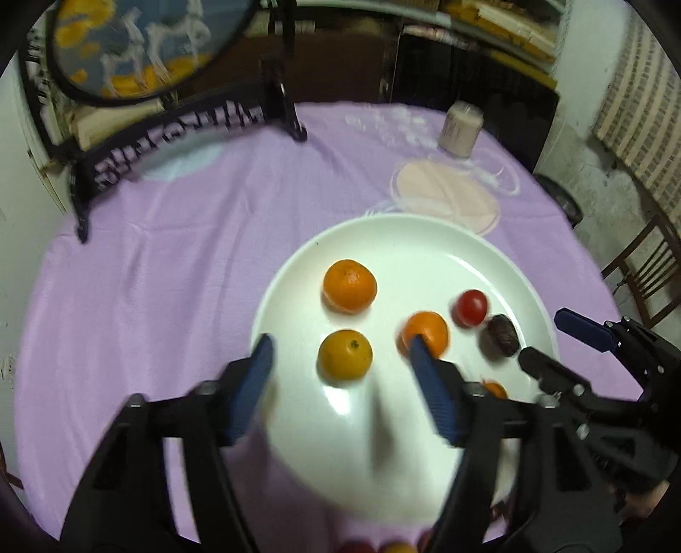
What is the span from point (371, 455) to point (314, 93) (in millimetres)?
1105

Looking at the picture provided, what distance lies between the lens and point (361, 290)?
0.18 m

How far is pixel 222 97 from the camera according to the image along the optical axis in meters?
0.30

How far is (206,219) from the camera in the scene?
26.4cm

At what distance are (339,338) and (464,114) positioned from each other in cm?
40.1

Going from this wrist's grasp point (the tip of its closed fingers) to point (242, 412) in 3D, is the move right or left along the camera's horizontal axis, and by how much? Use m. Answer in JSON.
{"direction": "left", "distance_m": 0.033}

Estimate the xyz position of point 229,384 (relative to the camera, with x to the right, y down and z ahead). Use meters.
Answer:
(-0.039, 0.041, 0.081)

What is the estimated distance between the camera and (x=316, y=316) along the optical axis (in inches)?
7.85

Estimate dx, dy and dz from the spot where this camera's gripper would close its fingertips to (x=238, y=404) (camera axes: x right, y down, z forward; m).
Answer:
(-0.034, 0.010, -0.056)

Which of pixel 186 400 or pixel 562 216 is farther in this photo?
pixel 562 216

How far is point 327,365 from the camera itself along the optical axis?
0.521ft

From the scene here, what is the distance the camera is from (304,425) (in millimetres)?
148

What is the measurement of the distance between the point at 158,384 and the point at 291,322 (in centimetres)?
12.5

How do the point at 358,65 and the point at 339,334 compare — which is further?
the point at 358,65

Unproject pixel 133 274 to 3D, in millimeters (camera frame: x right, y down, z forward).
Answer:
(-212, 4, 207)

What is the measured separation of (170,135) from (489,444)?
459 millimetres

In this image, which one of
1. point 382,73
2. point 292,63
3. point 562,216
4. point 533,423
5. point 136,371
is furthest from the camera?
point 382,73

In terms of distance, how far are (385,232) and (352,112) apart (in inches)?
14.24

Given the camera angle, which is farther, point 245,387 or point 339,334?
point 339,334

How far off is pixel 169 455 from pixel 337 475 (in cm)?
12.5

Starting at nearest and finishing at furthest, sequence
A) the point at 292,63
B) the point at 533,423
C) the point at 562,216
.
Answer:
1. the point at 533,423
2. the point at 562,216
3. the point at 292,63

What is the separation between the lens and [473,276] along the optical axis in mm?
233

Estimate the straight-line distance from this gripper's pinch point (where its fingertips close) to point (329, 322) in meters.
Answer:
0.07

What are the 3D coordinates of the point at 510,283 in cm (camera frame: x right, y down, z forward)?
(16.7, 1.3, 21.8)

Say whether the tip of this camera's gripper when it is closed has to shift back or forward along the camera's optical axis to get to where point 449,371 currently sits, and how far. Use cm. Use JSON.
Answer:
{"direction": "back", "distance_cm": 4.1}

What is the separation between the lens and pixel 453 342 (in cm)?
20.0

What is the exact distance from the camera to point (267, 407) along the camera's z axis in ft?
0.45
